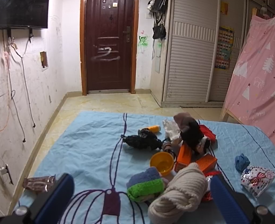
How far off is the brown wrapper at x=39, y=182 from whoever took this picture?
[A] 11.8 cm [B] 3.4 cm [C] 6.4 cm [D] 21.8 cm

D

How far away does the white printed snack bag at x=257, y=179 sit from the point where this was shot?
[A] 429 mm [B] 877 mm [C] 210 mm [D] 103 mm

C

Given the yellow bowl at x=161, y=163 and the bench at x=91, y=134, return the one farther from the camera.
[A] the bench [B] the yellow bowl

A

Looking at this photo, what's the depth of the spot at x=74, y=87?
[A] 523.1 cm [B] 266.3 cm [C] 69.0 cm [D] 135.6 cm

B

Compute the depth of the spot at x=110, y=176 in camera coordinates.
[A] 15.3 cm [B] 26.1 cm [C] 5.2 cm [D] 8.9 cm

B

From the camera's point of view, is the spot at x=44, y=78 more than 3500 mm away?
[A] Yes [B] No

B

